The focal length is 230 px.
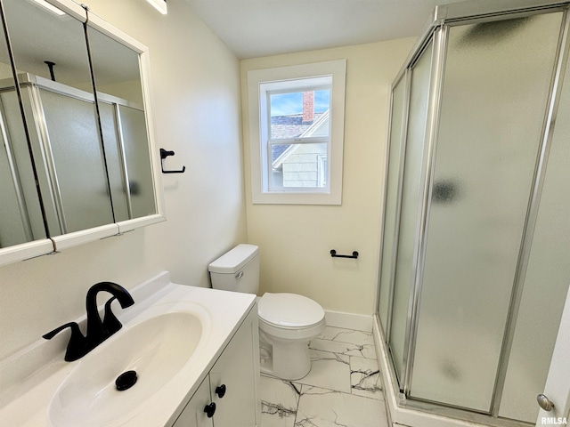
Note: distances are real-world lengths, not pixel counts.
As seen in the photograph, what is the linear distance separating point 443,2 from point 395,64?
1.23 ft

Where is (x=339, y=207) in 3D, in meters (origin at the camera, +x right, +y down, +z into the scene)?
(0.45, -0.05, 1.86)

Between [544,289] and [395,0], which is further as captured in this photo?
[395,0]

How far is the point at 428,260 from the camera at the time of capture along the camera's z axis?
41.6 inches

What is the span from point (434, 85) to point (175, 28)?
1.26 meters

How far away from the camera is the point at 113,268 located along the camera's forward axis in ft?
2.94

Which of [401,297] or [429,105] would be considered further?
[401,297]

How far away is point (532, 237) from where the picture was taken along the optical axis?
3.16ft

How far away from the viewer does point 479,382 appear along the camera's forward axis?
1.12 m

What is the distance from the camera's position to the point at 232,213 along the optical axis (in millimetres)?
1789

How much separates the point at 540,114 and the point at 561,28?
0.96 feet

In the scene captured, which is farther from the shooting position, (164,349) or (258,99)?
(258,99)

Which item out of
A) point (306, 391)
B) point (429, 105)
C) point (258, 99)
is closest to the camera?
point (429, 105)

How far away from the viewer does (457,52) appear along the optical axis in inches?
34.4

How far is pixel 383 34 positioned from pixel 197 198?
1.63 m

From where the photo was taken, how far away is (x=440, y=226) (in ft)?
3.34

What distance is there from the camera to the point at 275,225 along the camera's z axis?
79.4 inches

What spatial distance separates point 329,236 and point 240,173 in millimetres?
929

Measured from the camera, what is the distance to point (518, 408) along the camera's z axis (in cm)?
108

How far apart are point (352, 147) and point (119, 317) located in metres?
1.73

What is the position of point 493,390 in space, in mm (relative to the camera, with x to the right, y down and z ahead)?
(1020, 868, 1104)

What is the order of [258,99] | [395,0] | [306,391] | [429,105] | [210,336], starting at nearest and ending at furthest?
1. [210,336]
2. [429,105]
3. [395,0]
4. [306,391]
5. [258,99]

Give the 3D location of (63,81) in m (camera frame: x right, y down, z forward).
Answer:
(-0.69, -0.41, 0.71)
